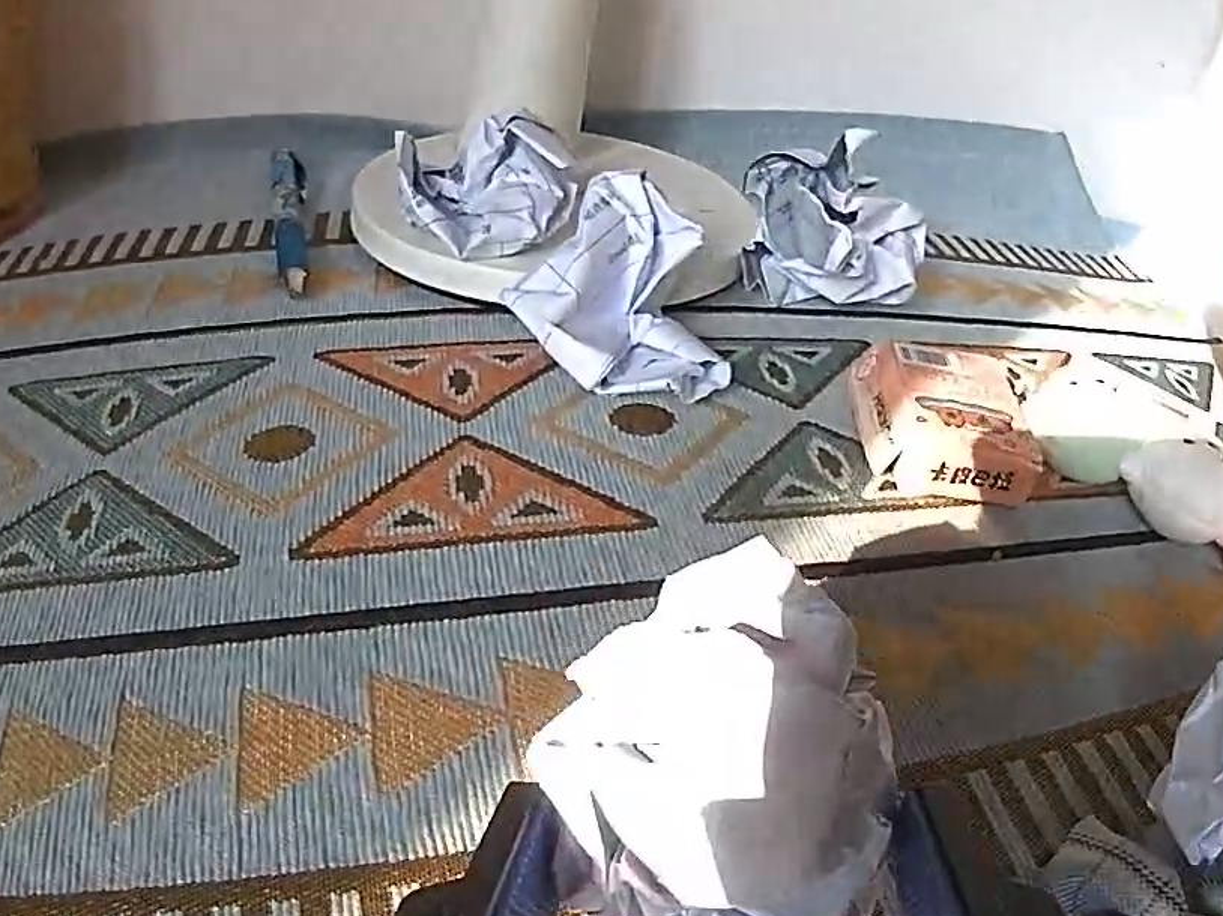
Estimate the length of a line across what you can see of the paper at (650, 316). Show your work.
Real size ≈ 6.1 cm
Edges: (570, 240), (724, 385)
Apparent size = √((724 − 570)² + (385 − 240)²) = 212 px
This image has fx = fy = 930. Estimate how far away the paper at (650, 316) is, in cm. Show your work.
Depth = focal length × real size ÷ apparent size = 930 × 6.1 ÷ 212 = 26.8 cm
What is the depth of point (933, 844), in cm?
9.7
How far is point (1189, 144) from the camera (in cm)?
52.2
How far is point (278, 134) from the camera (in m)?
0.351
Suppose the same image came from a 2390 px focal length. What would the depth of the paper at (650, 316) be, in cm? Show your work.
Depth = focal length × real size ÷ apparent size = 2390 × 6.1 ÷ 212 = 68.8 cm
